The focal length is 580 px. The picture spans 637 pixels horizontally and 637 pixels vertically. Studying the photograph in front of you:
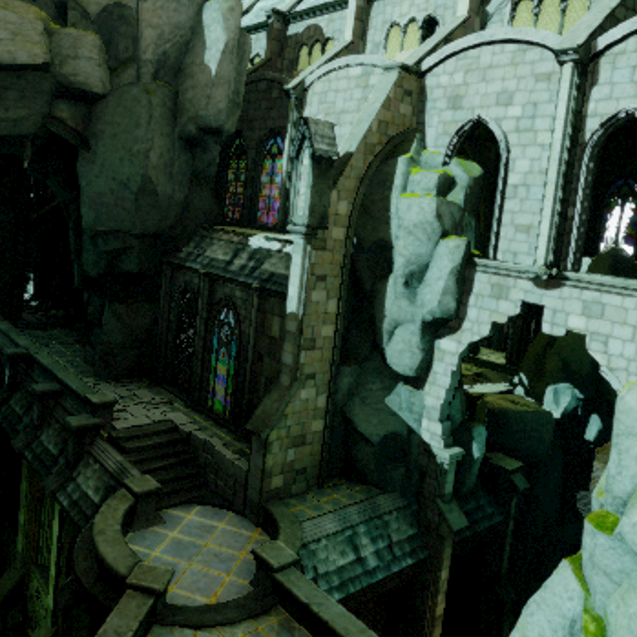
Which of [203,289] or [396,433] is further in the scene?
[203,289]

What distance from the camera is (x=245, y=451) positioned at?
2114cm

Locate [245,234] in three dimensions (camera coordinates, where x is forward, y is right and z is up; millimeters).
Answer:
(23652, -3106, 3564)

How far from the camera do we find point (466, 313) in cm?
1962

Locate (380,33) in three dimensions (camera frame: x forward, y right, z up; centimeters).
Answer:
(2572, 275, 1307)

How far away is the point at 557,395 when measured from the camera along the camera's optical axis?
1226 inches

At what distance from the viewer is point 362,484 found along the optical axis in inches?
861

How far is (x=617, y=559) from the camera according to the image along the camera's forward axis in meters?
11.6

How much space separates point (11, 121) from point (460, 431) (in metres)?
20.4

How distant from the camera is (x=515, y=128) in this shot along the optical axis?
18227mm

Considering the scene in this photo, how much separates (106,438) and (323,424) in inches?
311

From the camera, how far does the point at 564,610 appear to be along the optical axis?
1235 centimetres

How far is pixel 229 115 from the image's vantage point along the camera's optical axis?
81.2 ft

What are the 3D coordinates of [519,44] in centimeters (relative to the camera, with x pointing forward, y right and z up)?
(1791, 613, 855)

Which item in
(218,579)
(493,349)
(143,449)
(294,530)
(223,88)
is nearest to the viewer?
(218,579)

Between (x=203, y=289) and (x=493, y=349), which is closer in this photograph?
(x=203, y=289)

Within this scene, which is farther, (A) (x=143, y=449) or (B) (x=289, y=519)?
(A) (x=143, y=449)

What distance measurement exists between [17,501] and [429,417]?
65.5 ft

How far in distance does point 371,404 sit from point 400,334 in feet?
8.80

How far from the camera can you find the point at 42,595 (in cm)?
2340

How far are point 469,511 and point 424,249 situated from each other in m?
10.6

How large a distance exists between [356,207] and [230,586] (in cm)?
1193

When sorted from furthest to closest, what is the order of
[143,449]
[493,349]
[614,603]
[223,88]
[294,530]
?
[493,349] > [223,88] > [143,449] > [294,530] > [614,603]
